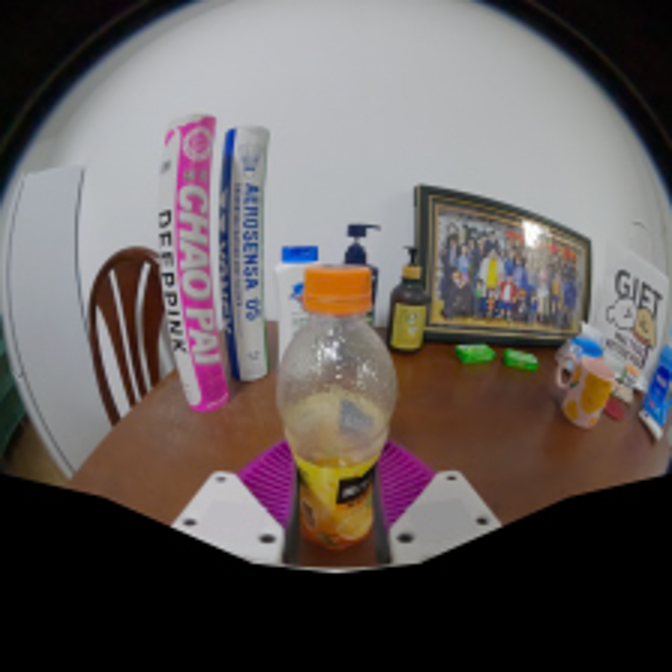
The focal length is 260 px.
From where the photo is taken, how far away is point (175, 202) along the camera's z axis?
21.9 centimetres

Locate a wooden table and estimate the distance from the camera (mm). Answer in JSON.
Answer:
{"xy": [496, 436], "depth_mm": 283}

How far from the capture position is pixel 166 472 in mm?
213

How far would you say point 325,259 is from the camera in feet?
2.018

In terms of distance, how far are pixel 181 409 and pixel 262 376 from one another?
0.148 meters

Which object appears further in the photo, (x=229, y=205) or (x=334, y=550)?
(x=229, y=205)

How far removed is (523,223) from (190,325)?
73.9cm

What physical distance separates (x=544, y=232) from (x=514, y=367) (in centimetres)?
39.4

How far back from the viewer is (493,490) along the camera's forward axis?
20.4 centimetres

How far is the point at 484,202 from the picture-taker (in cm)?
47.3

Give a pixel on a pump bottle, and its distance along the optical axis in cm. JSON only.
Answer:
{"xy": [406, 301], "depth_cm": 46.9}

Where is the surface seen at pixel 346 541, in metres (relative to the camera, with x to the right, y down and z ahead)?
(0.007, 0.158, 0.152)

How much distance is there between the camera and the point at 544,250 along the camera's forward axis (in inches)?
19.94

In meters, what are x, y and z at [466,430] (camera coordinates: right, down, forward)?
(0.172, 0.128, 0.303)

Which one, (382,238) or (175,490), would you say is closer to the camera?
(175,490)

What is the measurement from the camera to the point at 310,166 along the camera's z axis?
0.535 meters

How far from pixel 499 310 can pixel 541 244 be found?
241mm

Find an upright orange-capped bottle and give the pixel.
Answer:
(334, 406)

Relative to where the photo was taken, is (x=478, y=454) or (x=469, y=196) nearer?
(x=478, y=454)

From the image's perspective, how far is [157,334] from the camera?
0.578m
